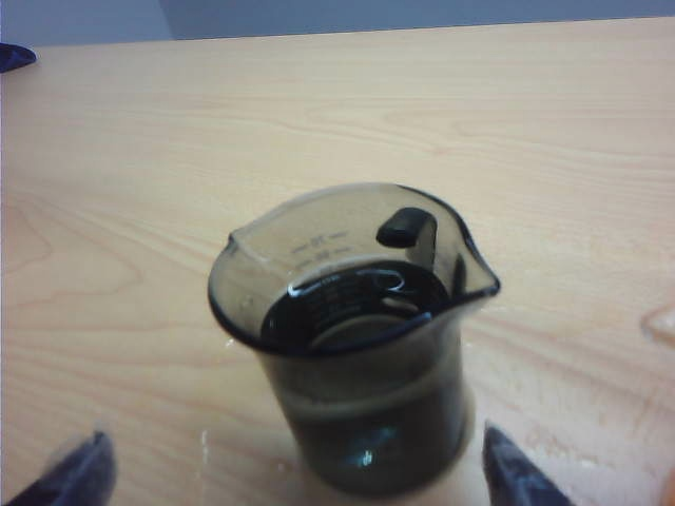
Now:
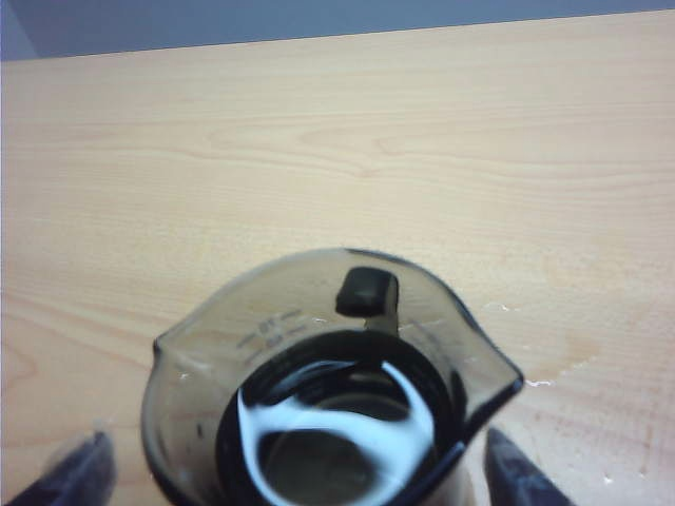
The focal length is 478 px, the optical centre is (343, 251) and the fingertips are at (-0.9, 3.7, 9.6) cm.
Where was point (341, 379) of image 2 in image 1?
[374, 301]
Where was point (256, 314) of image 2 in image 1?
[310, 230]
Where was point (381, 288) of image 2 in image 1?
[417, 224]
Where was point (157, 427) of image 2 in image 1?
[220, 287]
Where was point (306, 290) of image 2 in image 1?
[355, 216]
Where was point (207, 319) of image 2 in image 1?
[271, 226]
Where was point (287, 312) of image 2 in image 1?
[336, 233]
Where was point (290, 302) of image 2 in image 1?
[340, 224]
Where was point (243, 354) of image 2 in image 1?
[295, 260]
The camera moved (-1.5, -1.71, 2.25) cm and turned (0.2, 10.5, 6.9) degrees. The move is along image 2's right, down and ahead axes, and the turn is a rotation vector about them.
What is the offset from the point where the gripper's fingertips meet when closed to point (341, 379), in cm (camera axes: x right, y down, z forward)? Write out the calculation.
Match in image 1: (374, 301)
Lens distortion: small
Without the rotation = (374, 301) rotated by (-0.2, -10.5, -6.9) degrees = (292, 304)
Shift in y = 304 - 379 = -75 px
Pixels from centre = 304 - 251 = 53 px
Depth = (focal length * move down - pixels from centre * move ahead) / shift = (478 * (-1.71) - 53 * 2.25) / (-75) = (-817.38 - 119.25) / (-75) = -936.63 / (-75) = 12.5 cm
Right of the camera = (x - centre x) * depth / focal length = (341 - 343) * 12.5 / 478 = -0.1 cm
Down from the camera = (y - centre y) * depth / focal length = (379 - 251) * 12.5 / 478 = 3.3 cm
Offset = (right, down, depth) - fingertips = (-0.1, 3.3, 12.5) - (-0.9, 3.7, 9.6) = (0.8, -0.4, 2.9) cm
Between the fingers? no
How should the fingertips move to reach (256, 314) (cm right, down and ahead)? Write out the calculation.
Match in image 1: (310, 230)
Lens distortion: small
Without the rotation = (310, 230) rotated by (-0.2, -10.5, -6.9) degrees = (218, 241)
Shift in y = 241 - 314 = -73 px
Pixels from centre = 241 - 251 = -10 px
Depth = (focal length * move down - pixels from centre * move ahead) / shift = (478 * (-1.71) - (-10) * 2.25) / (-73) = (-817.38 - (-22.5)) / (-73) = -794.88 / (-73) = 10.9 cm
Right of the camera = (x - centre x) * depth / focal length = (256 - 343) * 10.9 / 478 = -2.0 cm
Down from the camera = (y - centre y) * depth / focal length = (314 - 251) * 10.9 / 478 = 1.4 cm
Offset = (right, down, depth) - fingertips = (-2.0, 1.4, 10.9) - (-0.9, 3.7, 9.6) = (-1.1, -2.3, 1.3) cm
Between the fingers? no
